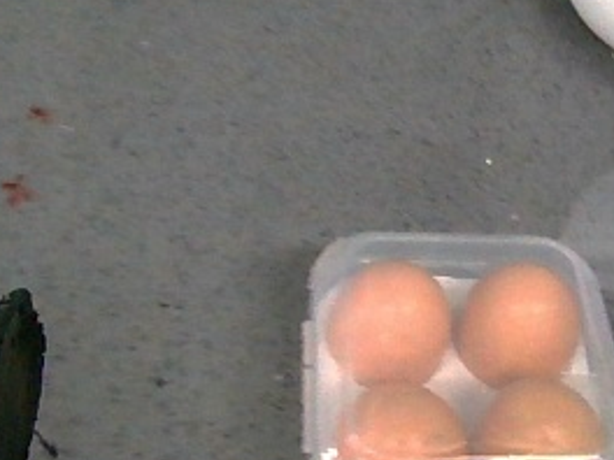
Need to know if pixel (436,54) is further from the camera than pixel (108,430). Yes
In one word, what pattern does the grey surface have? Speckled
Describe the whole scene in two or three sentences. A clear plastic container holding brown eggs sits on a grey, speckled surface, at the lower right. A dark green object pokes in at the lower left, with small reddish marks on the surface above it. Part of a white, rounded object shows in the upper right corner.
Depth-wise, which is further back, pixel (87,24) or pixel (403,270)? Comparing pixel (403,270) and pixel (87,24), the more distant object is pixel (87,24).
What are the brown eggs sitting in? A clear plastic container
